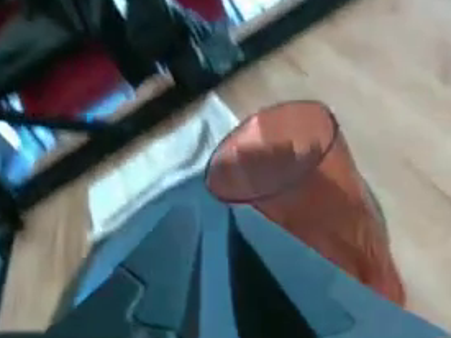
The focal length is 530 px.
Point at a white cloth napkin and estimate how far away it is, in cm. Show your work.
Position in the image: (171, 159)
Opposite edges: (92, 220), (231, 114)
Size in pixels = √((231 − 92)² + (220 − 114)²) = 175 px
Physical size ≈ 23.2 cm
Depth = focal length × physical size ÷ size in pixels = 530 × 23.2 ÷ 175 = 70.3 cm
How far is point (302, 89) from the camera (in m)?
0.67
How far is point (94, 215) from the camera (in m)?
0.71
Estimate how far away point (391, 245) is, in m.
0.42
